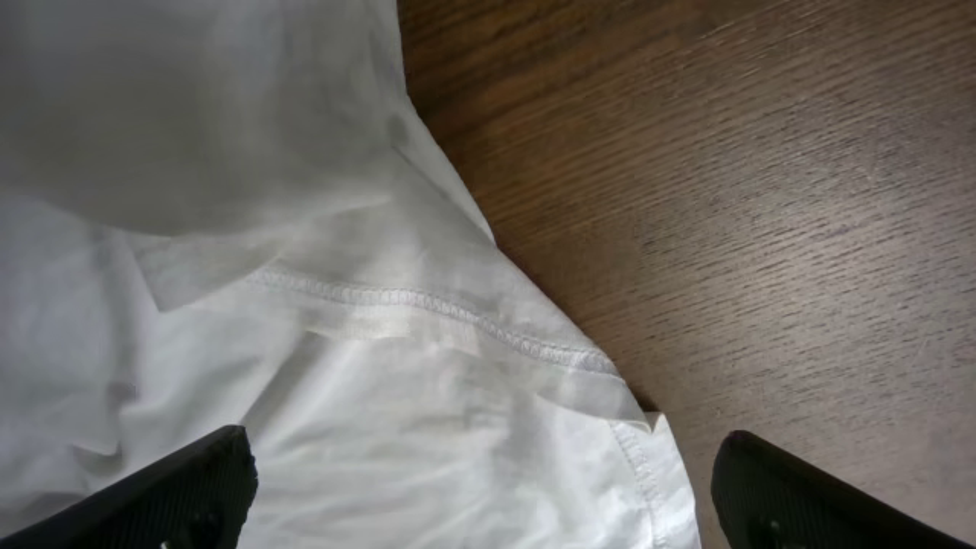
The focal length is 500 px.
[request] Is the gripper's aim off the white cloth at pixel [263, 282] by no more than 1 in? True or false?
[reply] False.
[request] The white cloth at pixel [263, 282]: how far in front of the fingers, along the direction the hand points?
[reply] 8 cm in the pointing direction.
